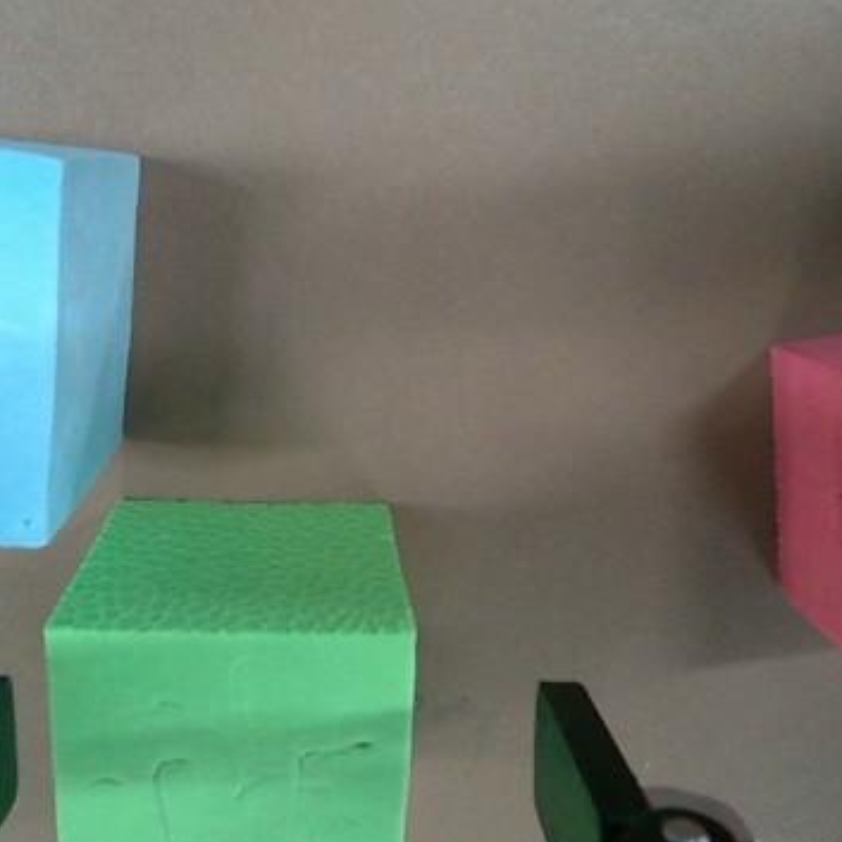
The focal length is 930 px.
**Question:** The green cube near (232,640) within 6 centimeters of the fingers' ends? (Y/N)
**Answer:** Y

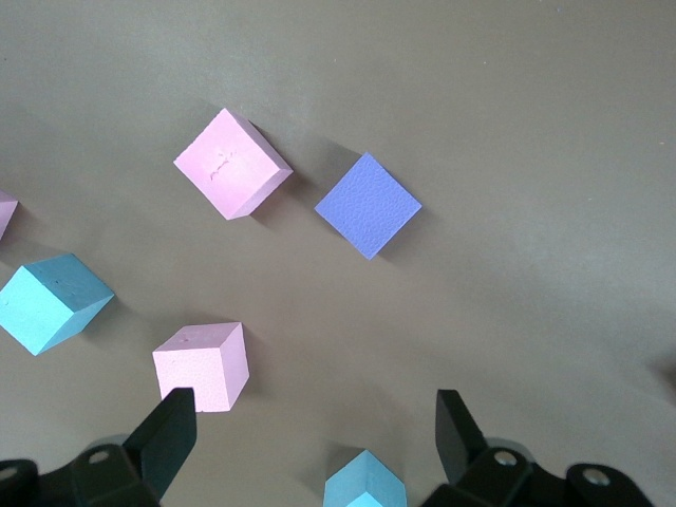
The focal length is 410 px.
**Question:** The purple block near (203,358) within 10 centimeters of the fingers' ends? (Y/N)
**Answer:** N

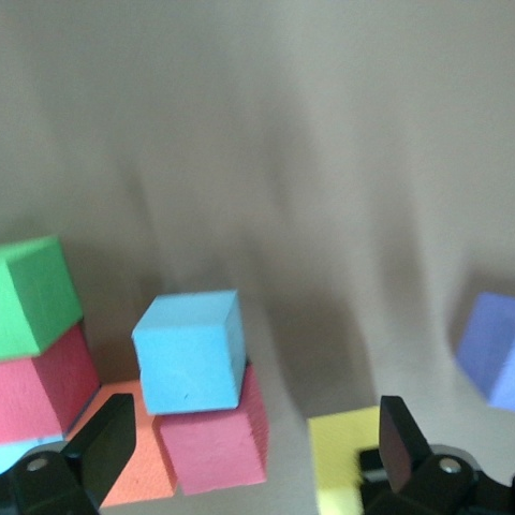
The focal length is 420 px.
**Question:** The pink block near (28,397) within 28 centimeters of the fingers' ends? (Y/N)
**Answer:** Y

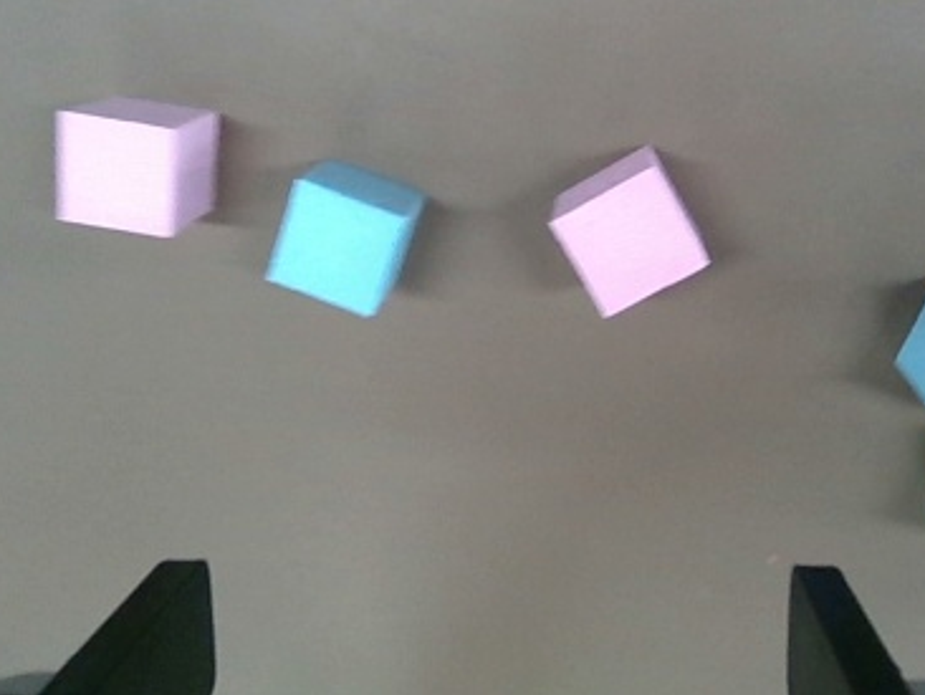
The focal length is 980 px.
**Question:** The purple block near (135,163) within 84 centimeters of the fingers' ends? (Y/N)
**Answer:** Y

